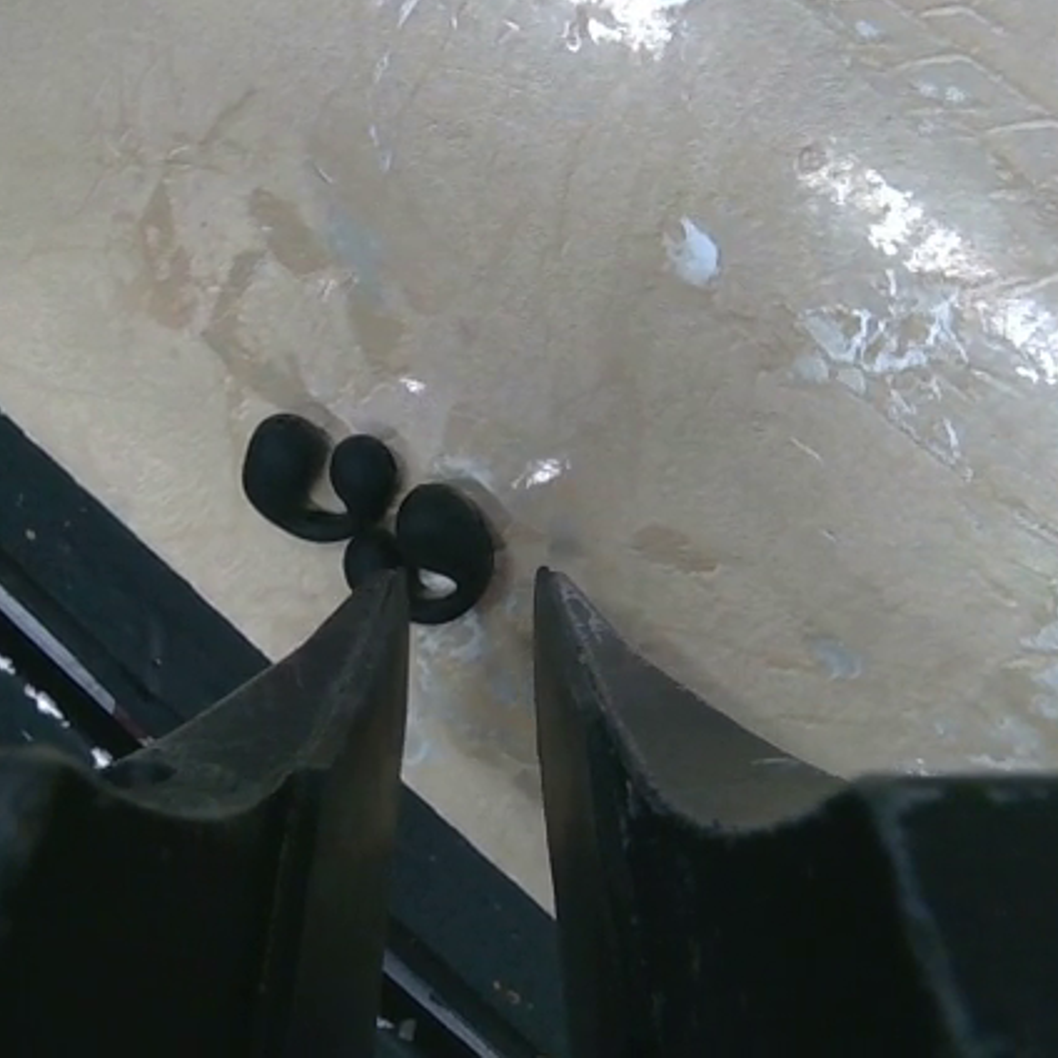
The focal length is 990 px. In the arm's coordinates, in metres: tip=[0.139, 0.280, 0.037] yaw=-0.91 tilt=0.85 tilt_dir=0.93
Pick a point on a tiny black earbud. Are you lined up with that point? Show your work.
Tiny black earbud: at (288, 452)
Going straight down, the gripper lands at: (506, 568)
Gap right in the picture ~ -0.039 m
Gap up in the picture ~ 0.020 m
Picture right, in the arm's axes = (cos(yaw), sin(yaw)) = (cos(-0.91), sin(-0.91)) = (0.614, -0.790)
Picture up, in the arm's axes = (-sin(yaw), cos(yaw)) = (0.790, 0.614)
Move = gap right * picture right + gap up * picture up = -0.039 * (0.614, -0.790) + 0.020 * (0.790, 0.614) = (-0.008, 0.043) m
Goal = tip + move = (0.139, 0.280) + (-0.008, 0.043) = (0.131, 0.323) m
Length of the move = sqrt((-0.008)**2 + 0.043**2) = 0.044 m
Lined up (within 0.02 m)? 0.044 >= 0.02, so no
